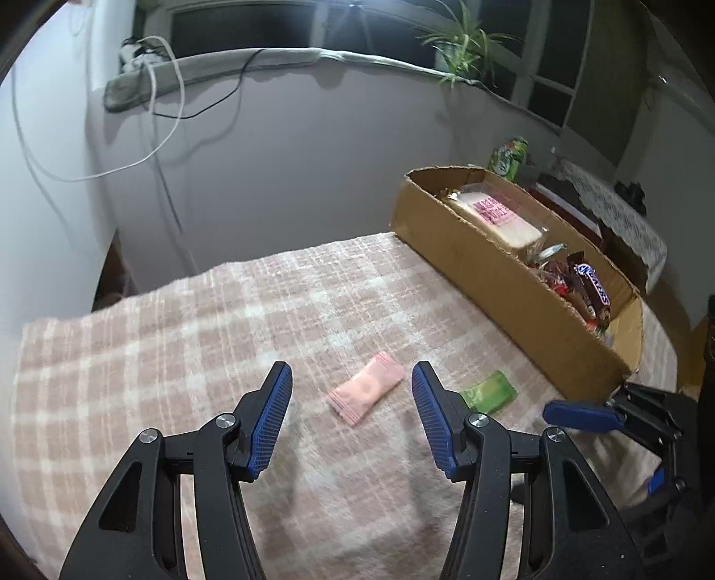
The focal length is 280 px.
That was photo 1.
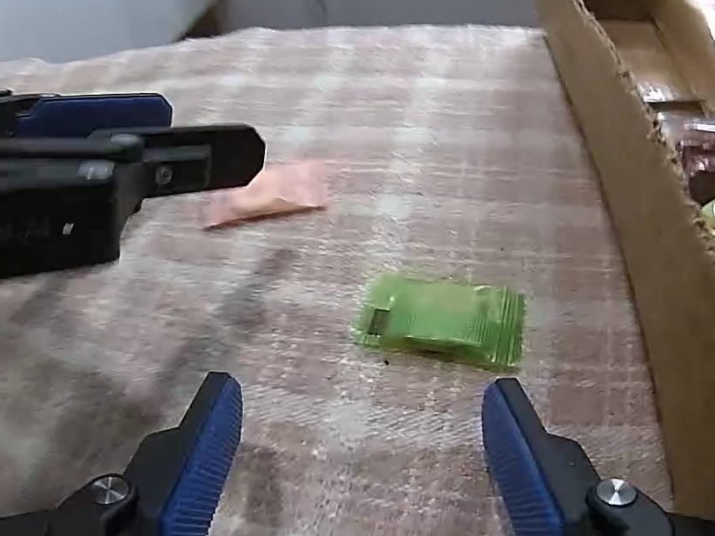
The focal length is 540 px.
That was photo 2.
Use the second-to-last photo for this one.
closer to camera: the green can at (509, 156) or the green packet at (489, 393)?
Pretty sure it's the green packet.
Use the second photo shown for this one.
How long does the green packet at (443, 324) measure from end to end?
I'd say 4.7 cm.
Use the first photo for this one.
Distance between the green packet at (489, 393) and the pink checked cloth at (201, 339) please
They're about 18.9 cm apart.
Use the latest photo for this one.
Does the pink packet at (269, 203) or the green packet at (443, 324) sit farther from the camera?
Farther: the pink packet
